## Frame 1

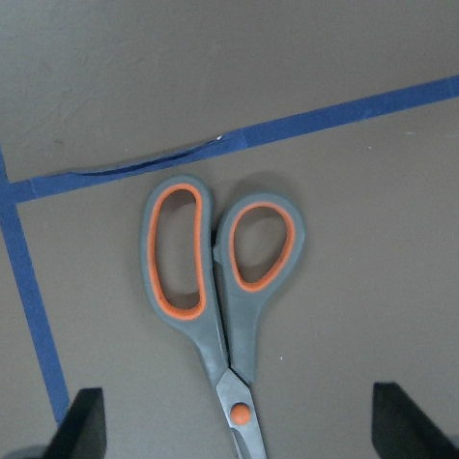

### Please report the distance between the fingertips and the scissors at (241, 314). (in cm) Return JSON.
{"value_cm": 5.7}

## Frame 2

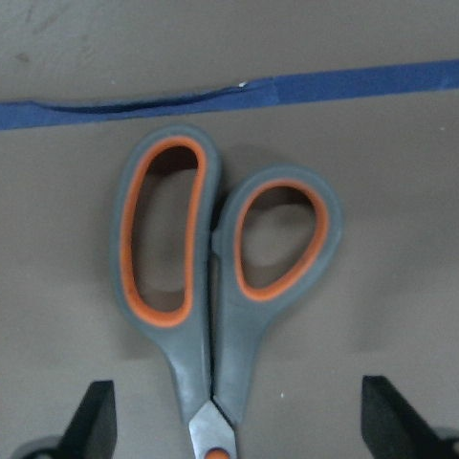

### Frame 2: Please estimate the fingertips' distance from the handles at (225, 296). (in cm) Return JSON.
{"value_cm": 3.6}

